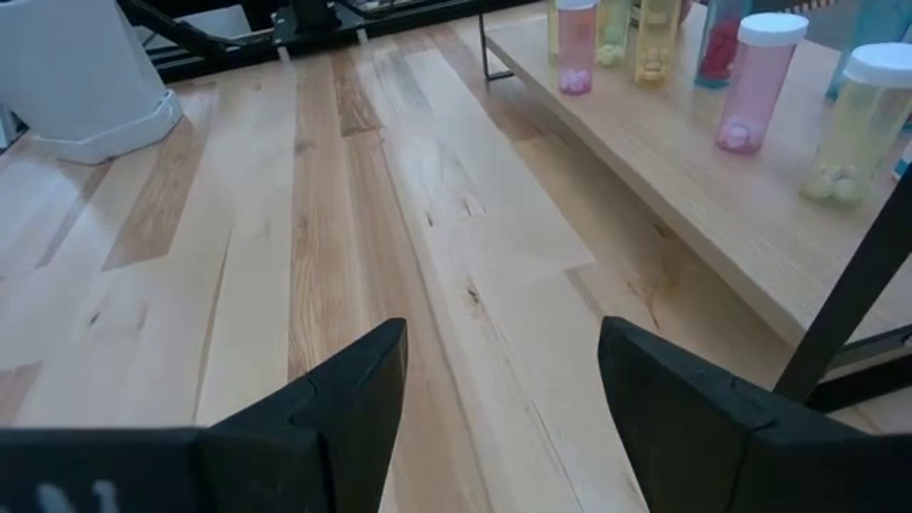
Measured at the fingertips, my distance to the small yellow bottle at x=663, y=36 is 10.7 inches.
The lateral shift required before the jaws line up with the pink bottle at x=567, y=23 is 2.2 inches right.
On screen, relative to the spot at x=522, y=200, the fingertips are lower.
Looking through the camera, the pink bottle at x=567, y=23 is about 11.6 inches away.
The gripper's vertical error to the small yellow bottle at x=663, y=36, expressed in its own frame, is 3.4 inches up.
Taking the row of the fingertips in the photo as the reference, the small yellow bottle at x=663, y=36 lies above it.
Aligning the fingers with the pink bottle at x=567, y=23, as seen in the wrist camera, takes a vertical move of 3.7 inches up.
